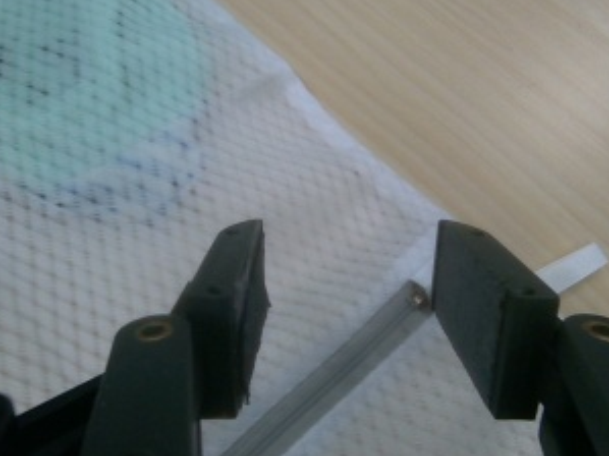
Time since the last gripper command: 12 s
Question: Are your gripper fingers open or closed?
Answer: They are open, with a gap between them.

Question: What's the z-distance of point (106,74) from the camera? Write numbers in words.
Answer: Nineteen centimetres.

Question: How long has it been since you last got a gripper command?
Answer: 12 seconds

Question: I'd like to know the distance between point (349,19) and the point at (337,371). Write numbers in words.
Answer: Eighteen centimetres.

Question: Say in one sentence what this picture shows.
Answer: Two dark gripper fingers are held above a white mesh-patterned sheet with a grey strip along it, lying on a light wood-grain surface.

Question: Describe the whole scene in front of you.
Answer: A white, mesh-patterned piece of material with a pale green patch and some blue marks covers much of a light wood-grain surface. A grey strip runs diagonally near its lower part, and a thin white tab sticks out on the right. Your two dark gripper fingers reach in from the bottom of the view.

